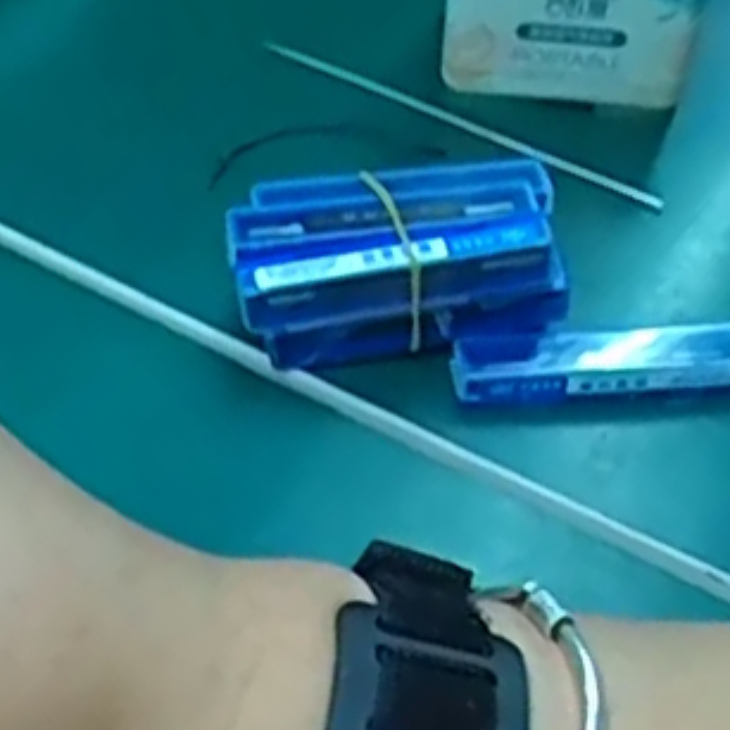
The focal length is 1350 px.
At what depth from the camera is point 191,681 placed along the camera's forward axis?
8.25 inches

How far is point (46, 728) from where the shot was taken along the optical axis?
0.199m

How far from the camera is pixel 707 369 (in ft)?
1.303

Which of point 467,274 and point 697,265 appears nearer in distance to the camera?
point 467,274

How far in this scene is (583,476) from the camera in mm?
381

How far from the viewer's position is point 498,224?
386 mm

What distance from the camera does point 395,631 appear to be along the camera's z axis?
0.747 feet

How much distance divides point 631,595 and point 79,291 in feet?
0.622

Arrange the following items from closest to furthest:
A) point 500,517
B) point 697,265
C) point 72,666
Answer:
point 72,666 < point 500,517 < point 697,265

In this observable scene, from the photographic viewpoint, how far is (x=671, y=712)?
9.29 inches

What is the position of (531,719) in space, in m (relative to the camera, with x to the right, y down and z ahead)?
(0.028, 0.061, 0.230)

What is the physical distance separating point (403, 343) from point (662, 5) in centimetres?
15.6

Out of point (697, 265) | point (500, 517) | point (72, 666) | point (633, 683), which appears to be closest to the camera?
point (72, 666)

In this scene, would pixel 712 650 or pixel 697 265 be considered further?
pixel 697 265

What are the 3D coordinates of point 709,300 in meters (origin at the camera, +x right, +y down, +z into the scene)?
(0.107, -0.020, 0.417)

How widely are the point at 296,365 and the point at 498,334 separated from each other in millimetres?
61

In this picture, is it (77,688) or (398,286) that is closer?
(77,688)

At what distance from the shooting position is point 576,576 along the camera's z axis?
1.181ft

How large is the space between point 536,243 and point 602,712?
0.562 feet

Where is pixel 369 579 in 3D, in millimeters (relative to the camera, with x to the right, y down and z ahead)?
(1, 39, 244)

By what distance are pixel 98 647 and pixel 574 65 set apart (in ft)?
1.080

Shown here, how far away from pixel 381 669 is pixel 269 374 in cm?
18.6

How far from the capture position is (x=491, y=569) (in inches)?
14.51
